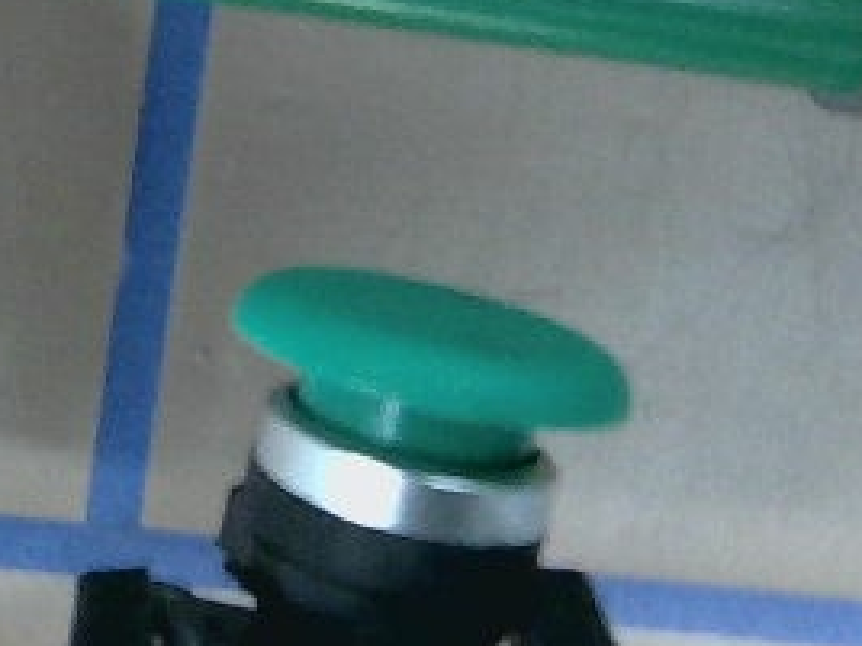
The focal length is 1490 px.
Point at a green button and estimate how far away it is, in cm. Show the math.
Pixel: (426, 374)
Edges: (240, 334), (617, 417)
Span in pixels = sqrt((617 - 240)^2 + (417 - 334)^2) = 386 px
True span: about 4.1 cm
Depth = focal length * true span / span in pixels = 1490 * 4.1 / 386 = 15.8 cm
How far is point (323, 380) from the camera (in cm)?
15.3
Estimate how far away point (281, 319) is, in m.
0.159
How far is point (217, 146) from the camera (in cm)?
26.5
